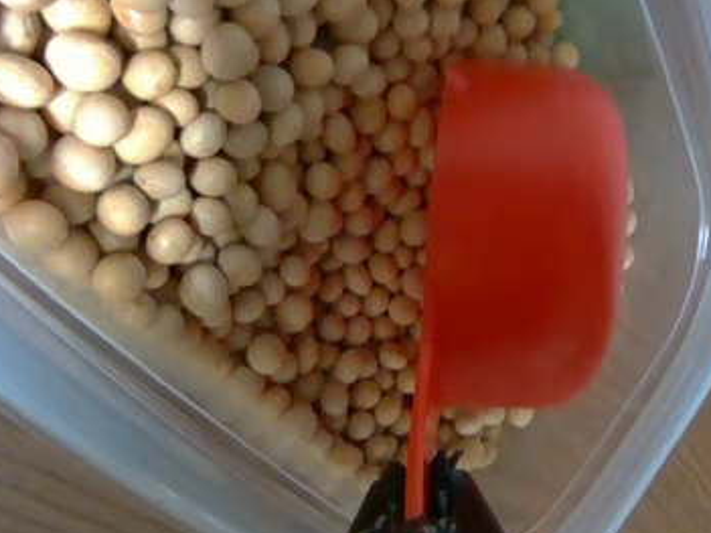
deeper of the spot at pixel (531,459) and the spot at pixel (154,15): the spot at pixel (531,459)
distance from camera to the spot at pixel (661,414): 0.139 m
the spot at pixel (203,313) → the spot at pixel (242,104) length: 0.029 m
